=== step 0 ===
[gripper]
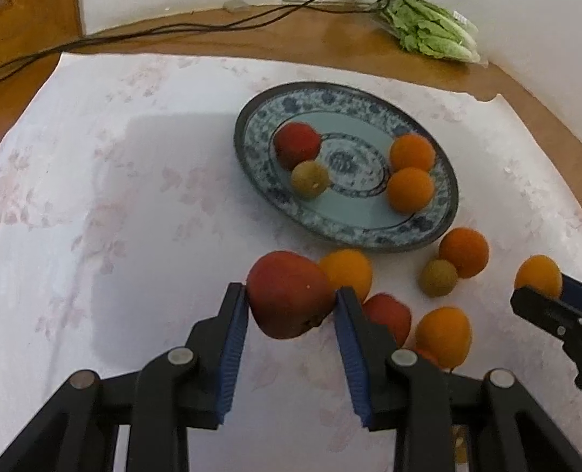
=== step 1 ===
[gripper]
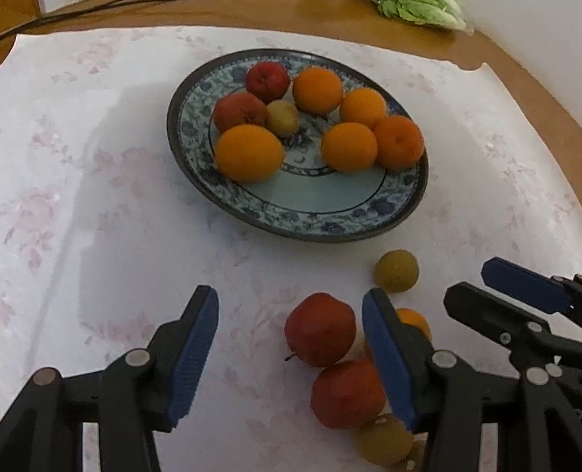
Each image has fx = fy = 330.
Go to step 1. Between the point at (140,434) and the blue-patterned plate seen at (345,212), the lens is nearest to the point at (140,434).
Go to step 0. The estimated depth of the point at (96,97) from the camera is 241 mm.
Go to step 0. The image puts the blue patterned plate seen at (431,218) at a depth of 220 mm.
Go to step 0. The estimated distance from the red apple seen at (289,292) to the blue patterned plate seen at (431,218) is 153 mm.
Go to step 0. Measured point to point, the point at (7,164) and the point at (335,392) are 275 mm apart.
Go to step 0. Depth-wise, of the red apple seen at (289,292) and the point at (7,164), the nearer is the red apple seen at (289,292).
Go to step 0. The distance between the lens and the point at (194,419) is 69 mm.
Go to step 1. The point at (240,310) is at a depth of 157 mm.
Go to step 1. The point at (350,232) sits 174 mm from the camera.
